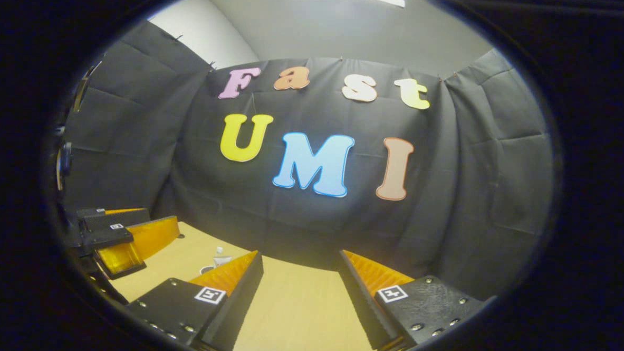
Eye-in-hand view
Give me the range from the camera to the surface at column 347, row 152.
Approximately 753 mm.
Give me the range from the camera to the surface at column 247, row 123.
Approximately 876 mm.
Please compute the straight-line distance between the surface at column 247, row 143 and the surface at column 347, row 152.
Approximately 521 mm.
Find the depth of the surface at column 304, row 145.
Approximately 800 mm.
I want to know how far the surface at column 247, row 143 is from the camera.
Approximately 855 mm.
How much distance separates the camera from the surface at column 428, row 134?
Approximately 705 mm.
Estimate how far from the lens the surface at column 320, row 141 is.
Approximately 790 mm.
